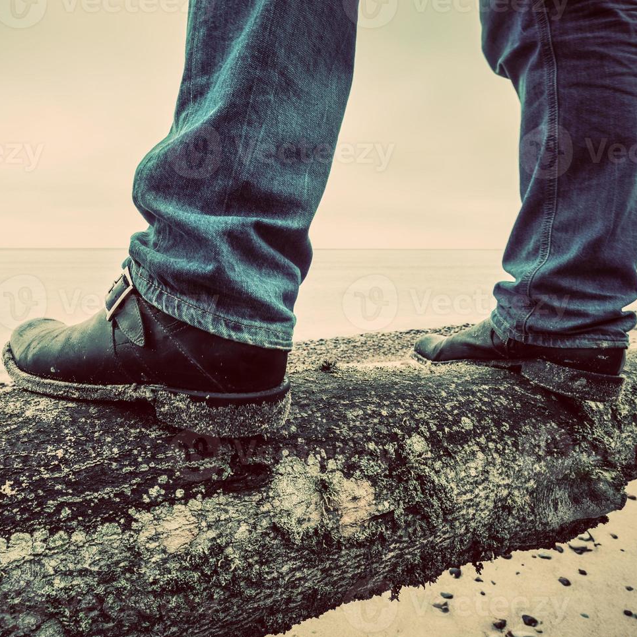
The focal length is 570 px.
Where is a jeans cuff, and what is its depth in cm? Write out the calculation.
Location: (206, 316)
Edges: (123, 264), (290, 349)
Span in pixels = sqrt((290 - 123)^2 + (349 - 264)^2) = 187 px
Physical span ≈ 17.1 cm
Distance = focal length * physical span / span in pixels = 570 * 17.1 / 187 = 52.1 cm
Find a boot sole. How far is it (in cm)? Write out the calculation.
Location: (174, 402)
Edges: (11, 378), (287, 419)
Span in pixels = sqrt((287 - 11)^2 + (419 - 378)^2) = 279 px
Physical span ≈ 25.8 cm
Distance = focal length * physical span / span in pixels = 570 * 25.8 / 279 = 52.7 cm
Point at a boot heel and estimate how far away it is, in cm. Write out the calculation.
Location: (222, 414)
Edges: (156, 410), (287, 418)
Span in pixels = sqrt((287 - 156)^2 + (418 - 410)^2) = 131 px
Physical span ≈ 12.1 cm
Distance = focal length * physical span / span in pixels = 570 * 12.1 / 131 = 52.6 cm
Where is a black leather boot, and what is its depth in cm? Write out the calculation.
Location: (154, 367)
Edges: (12, 338), (290, 396)
Span in pixels = sqrt((290 - 12)^2 + (396 - 338)^2) = 284 px
Physical span ≈ 26.8 cm
Distance = focal length * physical span / span in pixels = 570 * 26.8 / 284 = 53.8 cm
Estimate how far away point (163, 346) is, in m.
0.53
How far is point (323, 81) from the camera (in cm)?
52.9
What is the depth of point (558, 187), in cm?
70.4
